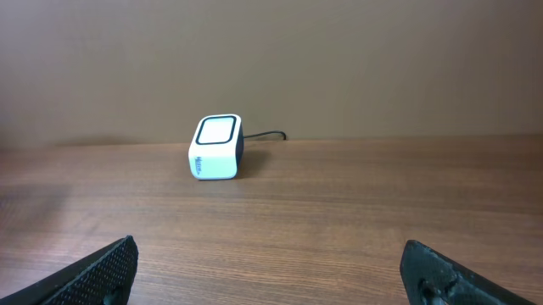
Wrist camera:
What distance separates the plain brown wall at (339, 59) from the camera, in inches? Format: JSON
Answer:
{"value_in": 21.3}
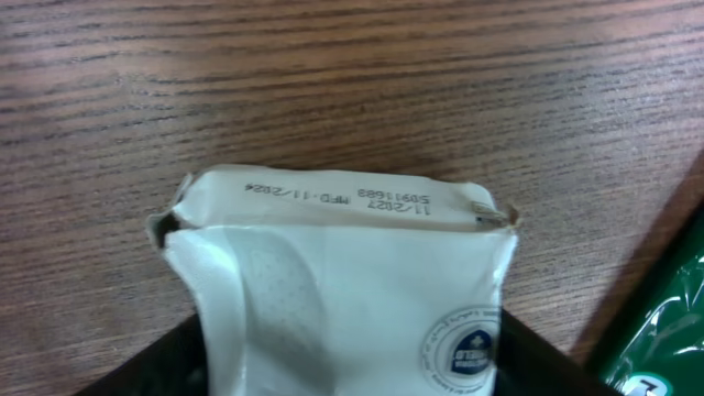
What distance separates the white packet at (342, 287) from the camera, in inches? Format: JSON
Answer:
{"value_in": 2.6}
